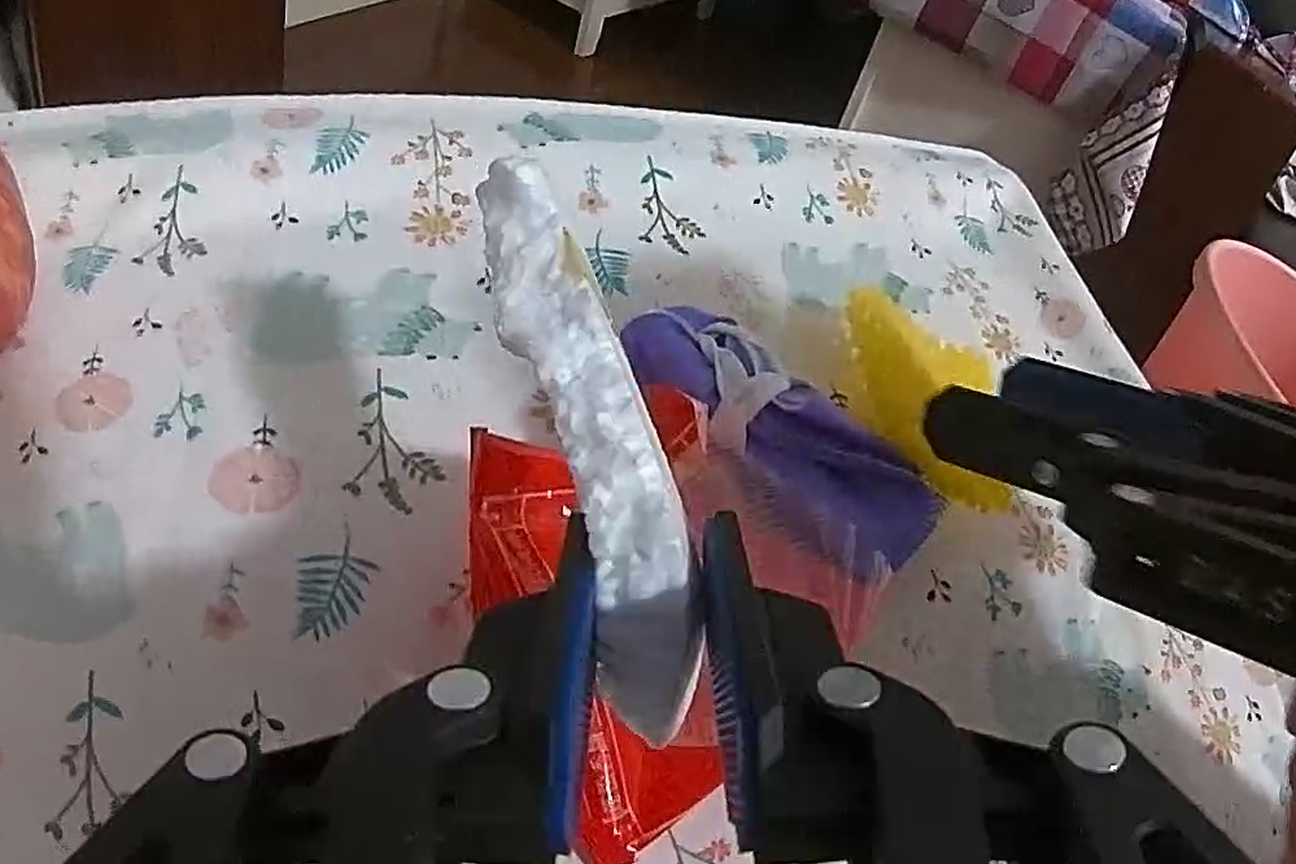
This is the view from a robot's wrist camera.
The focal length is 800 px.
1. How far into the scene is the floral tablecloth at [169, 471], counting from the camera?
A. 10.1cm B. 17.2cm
B
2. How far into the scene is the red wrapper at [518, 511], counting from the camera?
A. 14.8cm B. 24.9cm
A
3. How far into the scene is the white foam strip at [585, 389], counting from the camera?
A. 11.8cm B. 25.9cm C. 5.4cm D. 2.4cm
A
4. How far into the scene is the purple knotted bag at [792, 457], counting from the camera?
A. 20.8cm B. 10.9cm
A
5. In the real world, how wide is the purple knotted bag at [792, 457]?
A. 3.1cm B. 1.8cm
A
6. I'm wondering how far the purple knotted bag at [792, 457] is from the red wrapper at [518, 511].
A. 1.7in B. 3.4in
B
